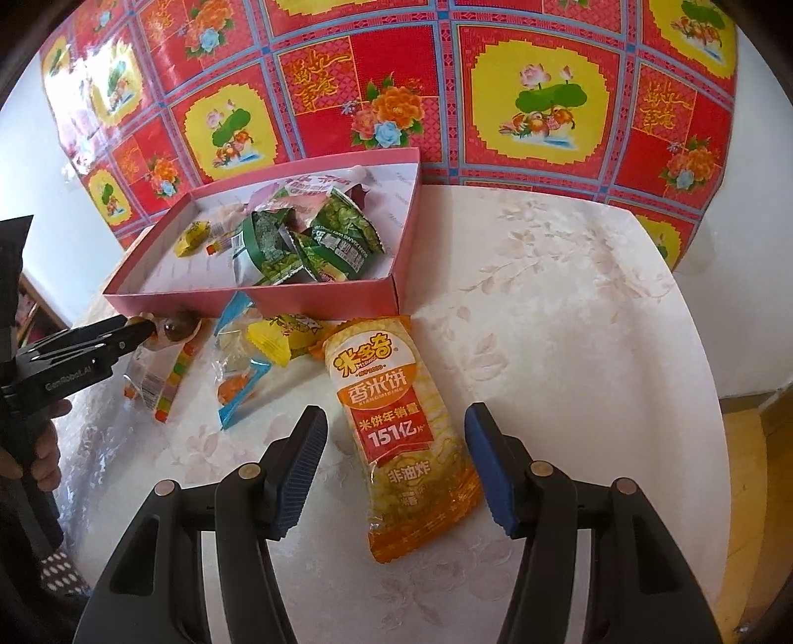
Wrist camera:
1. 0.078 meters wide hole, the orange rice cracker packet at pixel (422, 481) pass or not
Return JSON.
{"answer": true}
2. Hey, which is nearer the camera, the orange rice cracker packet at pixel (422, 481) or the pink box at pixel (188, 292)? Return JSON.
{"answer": "orange rice cracker packet"}
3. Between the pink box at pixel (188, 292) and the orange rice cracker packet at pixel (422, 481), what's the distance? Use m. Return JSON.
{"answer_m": 0.170}
